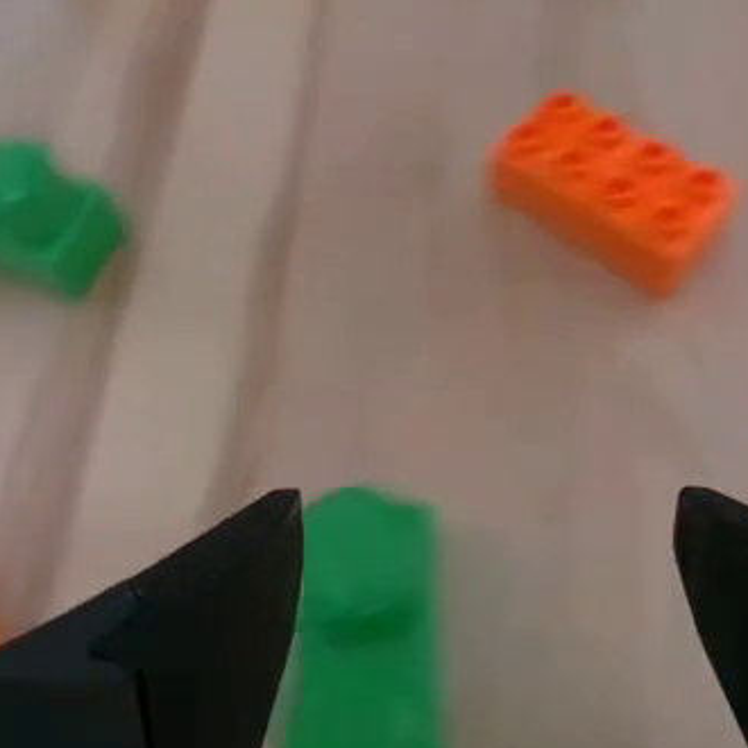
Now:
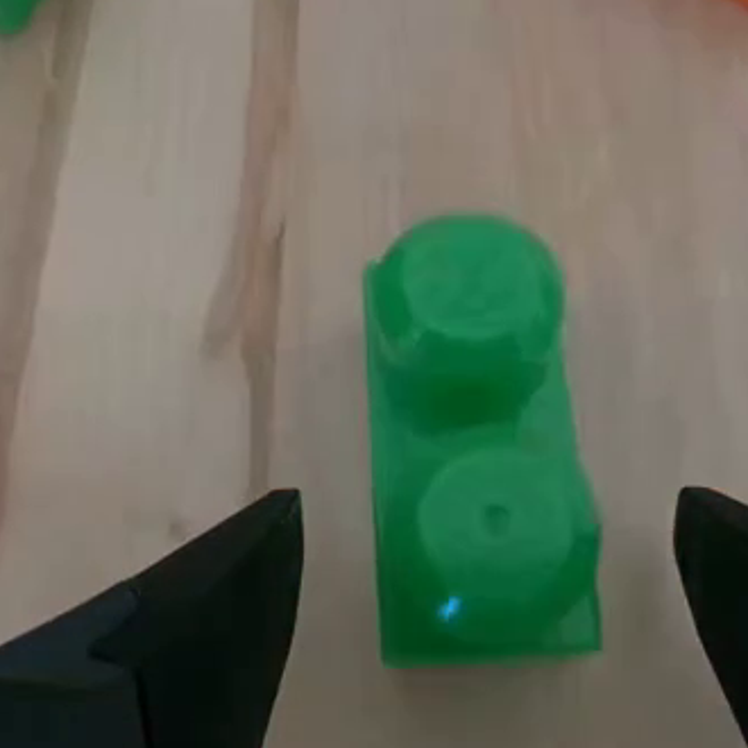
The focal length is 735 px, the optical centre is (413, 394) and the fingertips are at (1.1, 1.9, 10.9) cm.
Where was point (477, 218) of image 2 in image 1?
[360, 492]
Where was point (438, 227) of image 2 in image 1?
[333, 499]
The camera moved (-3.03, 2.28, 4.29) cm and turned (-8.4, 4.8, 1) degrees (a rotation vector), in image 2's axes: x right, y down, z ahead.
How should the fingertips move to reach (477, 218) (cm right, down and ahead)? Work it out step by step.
Same point in image 1: (360, 492)
Lens distortion: small
Without the rotation = (360, 492) rotated by (8.4, -4.8, -1) degrees = (299, 385)
Parallax in x = 299 - 477 = -178 px
Pixels from centre = 299 - 413 = -114 px
Depth = (focal length * move right - pixels from centre * move ahead) / parallax = (735 * (-3.03) - (-114) * 4.29) / (-178) = (-2227.05 - (-489.06)) / (-178) = -1737.99 / (-178) = 9.8 cm
Right of the camera = (x - centre x) * depth / focal length = (477 - 413) * 9.8 / 735 = 0.9 cm
Down from the camera = (y - centre y) * depth / focal length = (218 - 394) * 9.8 / 735 = -2.3 cm
Offset = (right, down, depth) - fingertips = (0.9, -2.3, 9.8) - (1.1, 1.9, 10.9) = (-0.2, -4.2, -1.1) cm
Between the fingers? no
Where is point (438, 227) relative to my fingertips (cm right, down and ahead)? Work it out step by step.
Same point in image 1: (333, 499)
Lens distortion: small
Without the rotation = (333, 499) rotated by (8.4, -4.8, -1) degrees = (272, 393)
Parallax in x = 272 - 438 = -166 px
Pixels from centre = 272 - 413 = -141 px
Depth = (focal length * move right - pixels from centre * move ahead) / parallax = (735 * (-3.03) - (-141) * 4.29) / (-166) = (-2227.05 - (-604.89)) / (-166) = -1622.16 / (-166) = 9.8 cm
Right of the camera = (x - centre x) * depth / focal length = (438 - 413) * 9.8 / 735 = 0.3 cm
Down from the camera = (y - centre y) * depth / focal length = (227 - 394) * 9.8 / 735 = -2.2 cm
Offset = (right, down, depth) - fingertips = (0.3, -2.2, 9.8) - (1.1, 1.9, 10.9) = (-0.8, -4.1, -1.1) cm
Between the fingers? no
